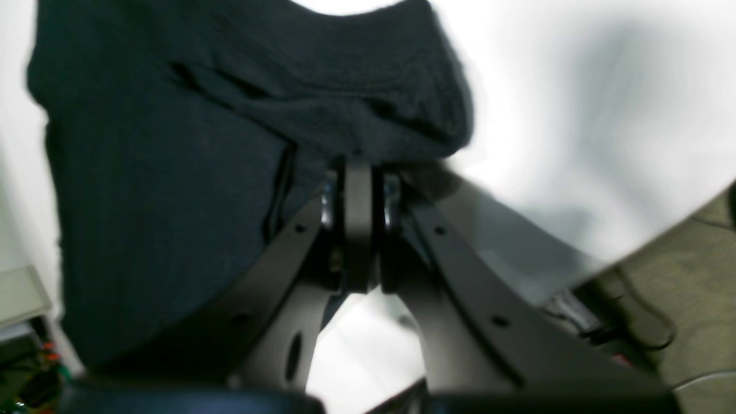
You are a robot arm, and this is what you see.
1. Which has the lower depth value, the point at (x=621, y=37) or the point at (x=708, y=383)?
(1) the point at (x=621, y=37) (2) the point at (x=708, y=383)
(1) the point at (x=621, y=37)
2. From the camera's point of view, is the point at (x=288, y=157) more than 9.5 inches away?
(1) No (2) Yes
(1) No
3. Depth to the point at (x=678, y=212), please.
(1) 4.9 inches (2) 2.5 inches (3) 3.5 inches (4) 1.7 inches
(3) 3.5 inches
